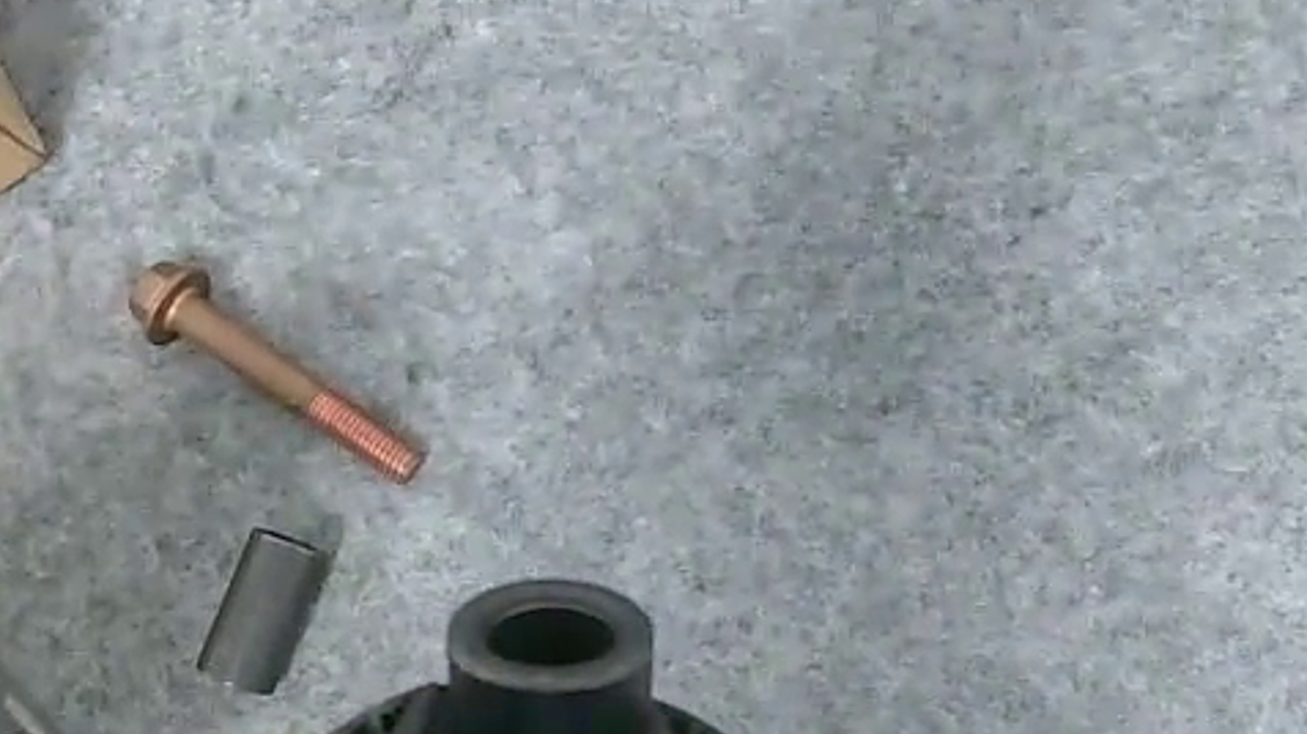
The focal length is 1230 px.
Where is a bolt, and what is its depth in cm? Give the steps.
Location: (168, 297)
Endpoints: (135, 282), (387, 427)
Size in pixels = √((387 - 135)² + (427 - 282)²) = 291 px
True size ≈ 6.5 cm
Distance = focal length · true size / size in pixels = 1230 · 6.5 / 291 = 27.5 cm
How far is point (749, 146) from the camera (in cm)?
28.6
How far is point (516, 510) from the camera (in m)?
0.283
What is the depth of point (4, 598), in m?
0.291
